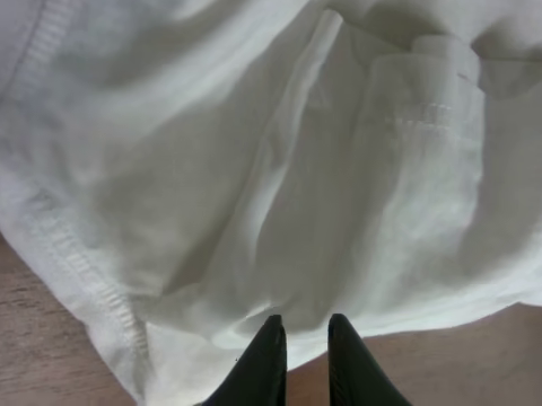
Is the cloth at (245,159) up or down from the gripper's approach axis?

Up.

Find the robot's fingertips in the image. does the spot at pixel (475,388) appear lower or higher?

Lower.

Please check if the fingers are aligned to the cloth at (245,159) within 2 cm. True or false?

False.

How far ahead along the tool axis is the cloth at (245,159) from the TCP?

~5.8 cm.

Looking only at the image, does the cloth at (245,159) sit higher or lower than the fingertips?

Higher.

